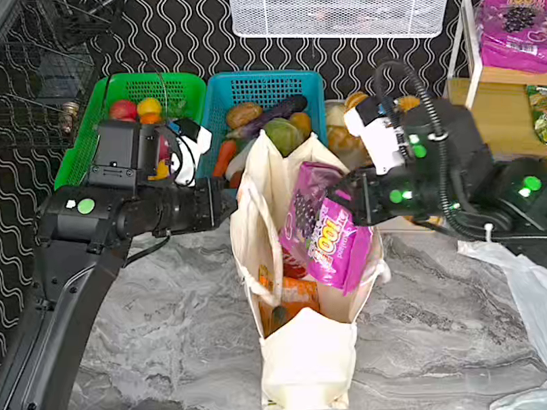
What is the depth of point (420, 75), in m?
1.189
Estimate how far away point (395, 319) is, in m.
0.913
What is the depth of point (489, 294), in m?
0.942
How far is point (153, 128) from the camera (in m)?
0.561
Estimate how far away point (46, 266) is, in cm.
45.2
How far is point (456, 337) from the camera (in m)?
0.892
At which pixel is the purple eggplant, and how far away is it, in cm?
(296, 103), 116.0 cm
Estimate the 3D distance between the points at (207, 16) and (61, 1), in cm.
28.9
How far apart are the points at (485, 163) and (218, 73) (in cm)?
82.1
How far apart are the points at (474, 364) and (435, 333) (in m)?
0.080
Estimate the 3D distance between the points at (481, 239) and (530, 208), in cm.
5.1
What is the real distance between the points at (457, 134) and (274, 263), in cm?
45.6
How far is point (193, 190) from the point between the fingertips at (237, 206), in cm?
10.2
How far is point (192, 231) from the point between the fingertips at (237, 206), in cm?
10.3
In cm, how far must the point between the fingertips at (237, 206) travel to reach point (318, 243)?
13.4
